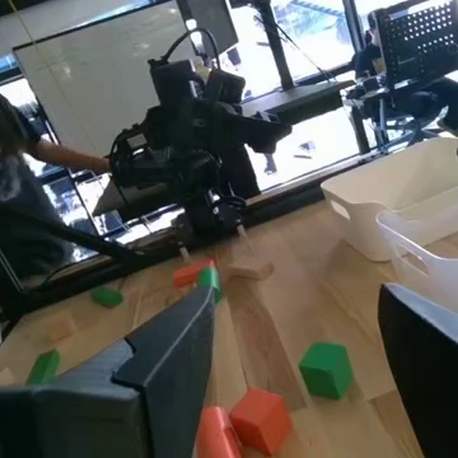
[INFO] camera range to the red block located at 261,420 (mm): 290
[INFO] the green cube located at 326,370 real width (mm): 41
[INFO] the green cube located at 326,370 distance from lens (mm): 315
